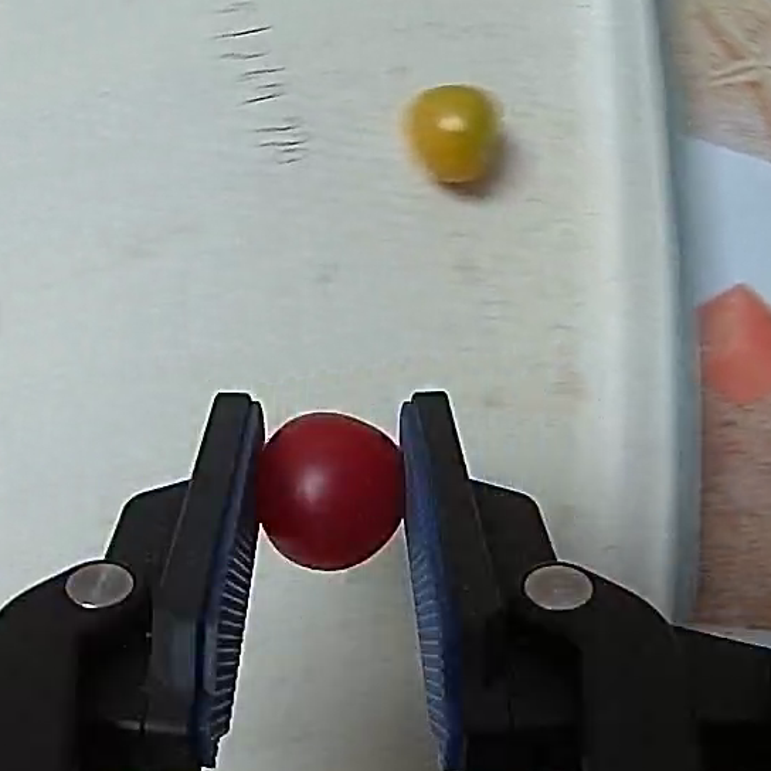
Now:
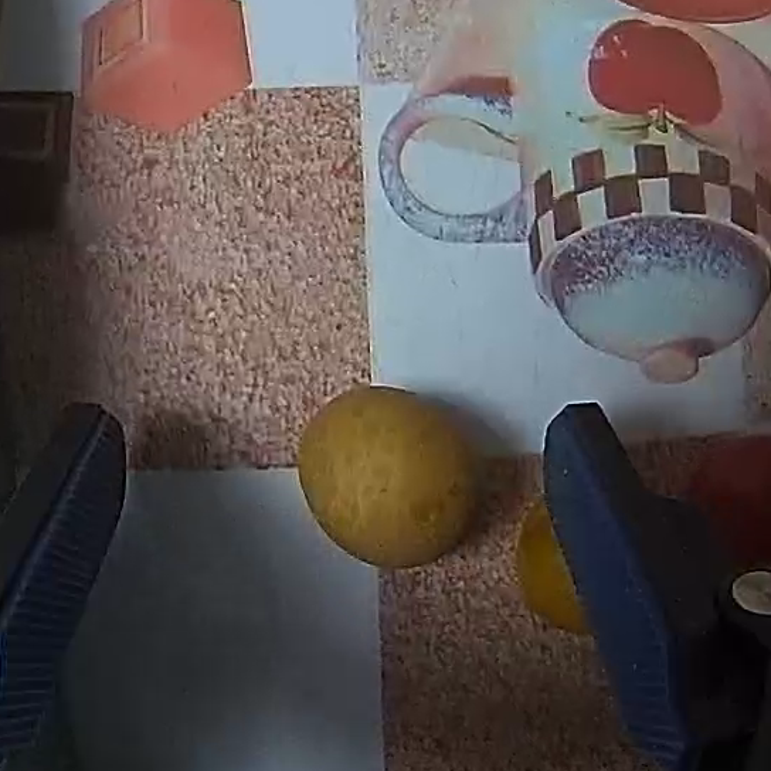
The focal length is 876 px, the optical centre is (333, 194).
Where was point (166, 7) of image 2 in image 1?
[746, 317]
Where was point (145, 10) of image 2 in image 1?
[733, 315]
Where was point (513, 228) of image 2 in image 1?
out of view
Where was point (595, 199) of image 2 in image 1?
out of view
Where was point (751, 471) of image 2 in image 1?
out of view
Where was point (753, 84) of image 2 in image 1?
out of view
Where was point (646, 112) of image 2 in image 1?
out of view
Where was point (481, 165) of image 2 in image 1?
out of view
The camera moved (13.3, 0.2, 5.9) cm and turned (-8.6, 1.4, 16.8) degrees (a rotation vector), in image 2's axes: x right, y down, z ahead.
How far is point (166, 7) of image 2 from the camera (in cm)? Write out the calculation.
In image 1: (746, 317)
Lens distortion: too large to triangulate
Estimated depth ≈ 15.4 cm
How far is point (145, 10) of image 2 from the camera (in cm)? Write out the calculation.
In image 1: (733, 315)
Lens distortion: too large to triangulate
Estimated depth ≈ 15.4 cm
